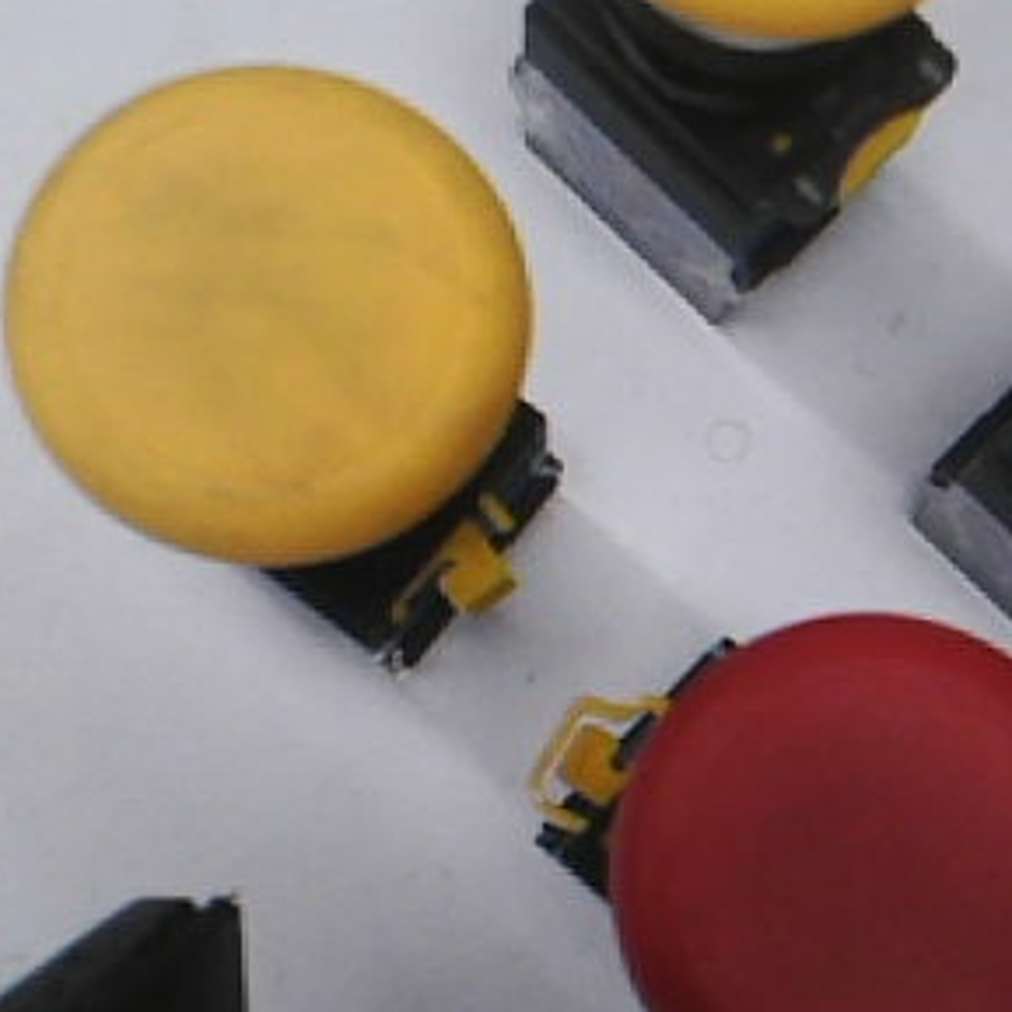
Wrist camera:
A gripper closing on the yellow button located at (264, 295) needs an opening of about 0.04 metres.
The vector from the yellow button located at (264, 295) to the red button located at (863, 838) has a length of 0.06 metres.
